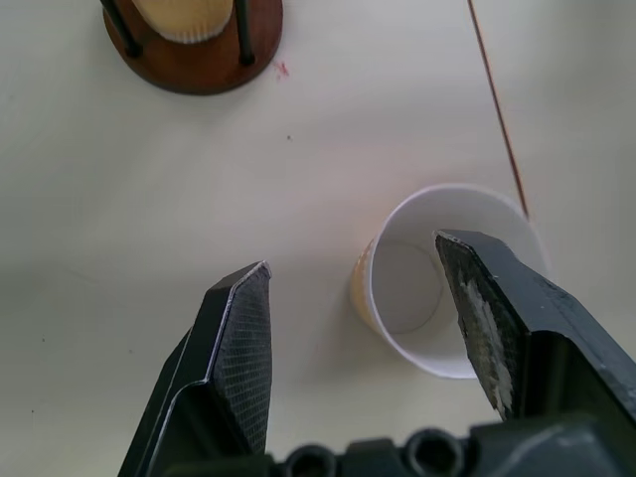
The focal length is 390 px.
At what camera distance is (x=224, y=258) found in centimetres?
20.8

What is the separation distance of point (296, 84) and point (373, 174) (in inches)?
2.71

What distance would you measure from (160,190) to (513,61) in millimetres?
237

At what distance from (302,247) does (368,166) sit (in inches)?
2.44

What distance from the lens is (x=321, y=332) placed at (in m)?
0.208

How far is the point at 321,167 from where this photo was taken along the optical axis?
0.224 m

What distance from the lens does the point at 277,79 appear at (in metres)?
0.227

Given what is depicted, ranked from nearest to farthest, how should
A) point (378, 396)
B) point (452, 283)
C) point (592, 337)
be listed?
1. point (592, 337)
2. point (452, 283)
3. point (378, 396)

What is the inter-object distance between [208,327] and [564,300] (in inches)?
2.44

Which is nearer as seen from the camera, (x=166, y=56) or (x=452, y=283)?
(x=452, y=283)

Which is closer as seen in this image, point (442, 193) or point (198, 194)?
point (442, 193)

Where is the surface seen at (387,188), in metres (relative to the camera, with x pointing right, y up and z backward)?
(0.043, 0.029, -0.229)

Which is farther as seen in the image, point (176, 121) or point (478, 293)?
point (176, 121)

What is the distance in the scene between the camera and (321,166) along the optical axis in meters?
0.224

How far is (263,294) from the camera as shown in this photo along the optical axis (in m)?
0.099

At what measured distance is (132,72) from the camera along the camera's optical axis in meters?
0.213

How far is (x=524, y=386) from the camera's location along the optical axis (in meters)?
0.064

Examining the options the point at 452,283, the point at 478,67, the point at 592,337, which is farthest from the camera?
the point at 478,67

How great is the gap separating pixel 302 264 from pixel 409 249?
6.2 cm

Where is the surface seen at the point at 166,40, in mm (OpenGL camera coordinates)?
(-82, 110, -216)

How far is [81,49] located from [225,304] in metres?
0.208

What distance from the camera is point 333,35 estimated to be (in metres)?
0.237

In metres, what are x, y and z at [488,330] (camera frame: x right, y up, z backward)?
(0.032, -0.017, -0.072)
